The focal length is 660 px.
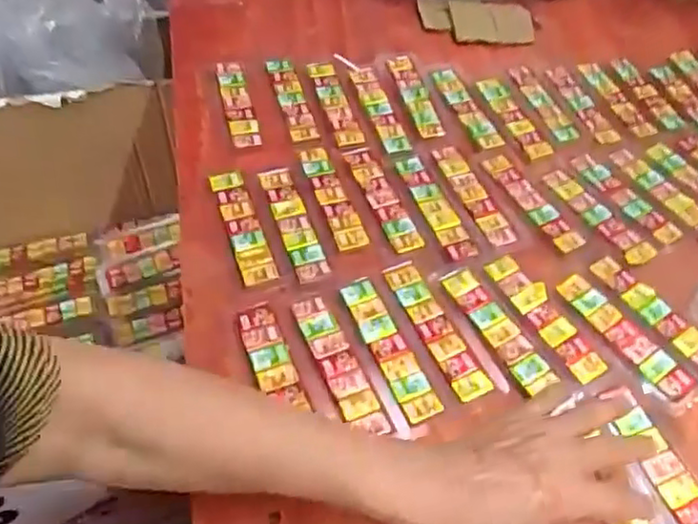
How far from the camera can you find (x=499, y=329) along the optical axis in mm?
474

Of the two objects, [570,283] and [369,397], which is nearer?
[369,397]

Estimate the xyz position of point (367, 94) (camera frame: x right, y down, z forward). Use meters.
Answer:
(0.019, -0.163, 0.643)

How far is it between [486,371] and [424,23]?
0.430 metres

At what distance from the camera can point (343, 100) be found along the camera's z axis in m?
0.636

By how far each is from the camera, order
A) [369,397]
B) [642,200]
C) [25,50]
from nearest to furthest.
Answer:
[369,397], [642,200], [25,50]

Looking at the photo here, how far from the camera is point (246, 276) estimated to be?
1.642ft

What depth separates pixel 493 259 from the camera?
519 millimetres

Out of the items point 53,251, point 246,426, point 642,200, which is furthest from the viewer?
point 53,251

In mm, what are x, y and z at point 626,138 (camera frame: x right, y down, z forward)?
(270, -120, 618)

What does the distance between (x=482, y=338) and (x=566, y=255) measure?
0.113 m

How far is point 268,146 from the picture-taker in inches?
23.51

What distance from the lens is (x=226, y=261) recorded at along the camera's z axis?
0.519m

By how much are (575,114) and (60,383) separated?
1.697ft

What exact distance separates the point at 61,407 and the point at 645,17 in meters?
0.779

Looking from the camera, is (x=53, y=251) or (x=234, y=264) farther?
(x=53, y=251)

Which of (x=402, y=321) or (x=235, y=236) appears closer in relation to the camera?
(x=402, y=321)

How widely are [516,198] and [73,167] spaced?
0.527 m

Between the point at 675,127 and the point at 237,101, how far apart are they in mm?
430

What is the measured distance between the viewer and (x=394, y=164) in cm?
58.1

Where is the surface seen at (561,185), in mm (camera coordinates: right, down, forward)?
(190, -68, 573)

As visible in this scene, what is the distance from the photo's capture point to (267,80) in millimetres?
657

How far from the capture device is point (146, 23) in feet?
3.439
